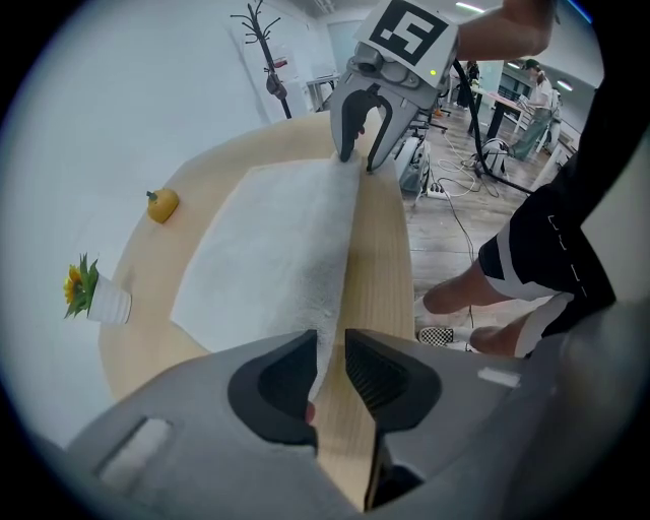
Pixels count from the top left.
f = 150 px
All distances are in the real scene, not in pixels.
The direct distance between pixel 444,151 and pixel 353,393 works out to 202 centimeters.
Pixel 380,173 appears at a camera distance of 19 centimeters.
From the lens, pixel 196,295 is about 16 centimeters away.
